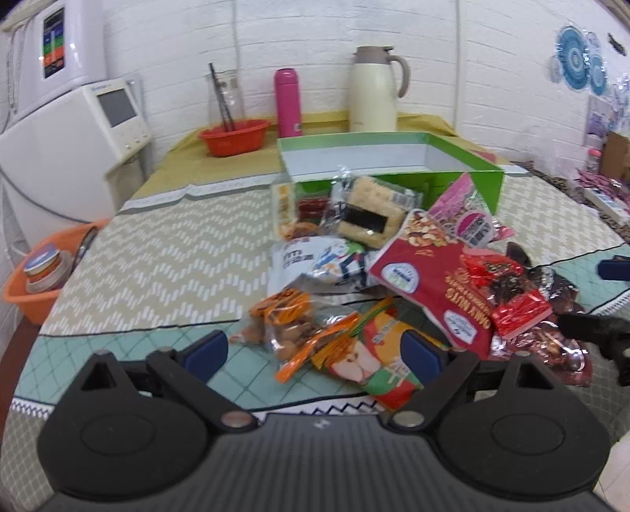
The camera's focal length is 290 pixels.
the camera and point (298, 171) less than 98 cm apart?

Yes.

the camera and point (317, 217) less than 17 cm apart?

No.

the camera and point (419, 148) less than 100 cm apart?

Yes.

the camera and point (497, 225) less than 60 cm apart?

Yes.

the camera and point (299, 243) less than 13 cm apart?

No.

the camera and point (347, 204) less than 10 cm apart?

No.

